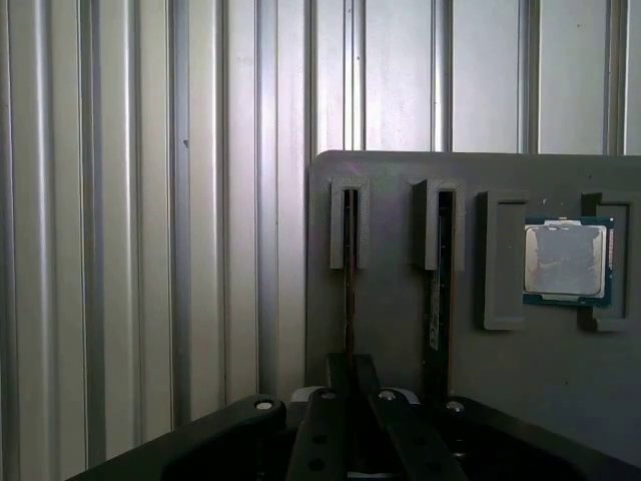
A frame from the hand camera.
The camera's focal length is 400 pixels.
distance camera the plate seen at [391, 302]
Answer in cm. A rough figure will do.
17 cm
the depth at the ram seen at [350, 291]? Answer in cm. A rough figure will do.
17 cm
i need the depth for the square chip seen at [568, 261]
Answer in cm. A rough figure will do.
16 cm
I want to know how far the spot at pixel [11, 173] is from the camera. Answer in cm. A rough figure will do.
18 cm
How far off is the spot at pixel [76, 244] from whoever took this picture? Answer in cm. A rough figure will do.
18 cm
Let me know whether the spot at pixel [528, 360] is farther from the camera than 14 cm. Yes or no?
Yes
